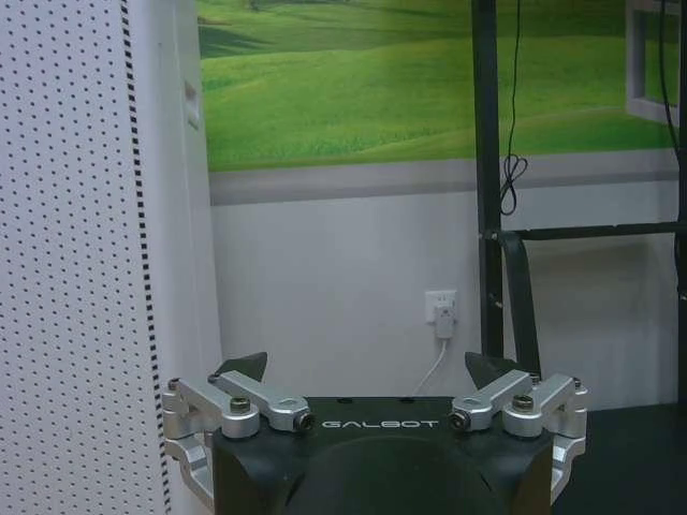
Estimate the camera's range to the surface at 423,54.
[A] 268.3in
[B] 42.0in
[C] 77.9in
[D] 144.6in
B
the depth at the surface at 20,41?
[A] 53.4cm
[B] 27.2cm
A
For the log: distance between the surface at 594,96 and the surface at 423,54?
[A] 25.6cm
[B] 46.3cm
B
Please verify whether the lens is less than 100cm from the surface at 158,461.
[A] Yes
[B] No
A
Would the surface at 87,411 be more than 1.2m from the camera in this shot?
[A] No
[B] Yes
A
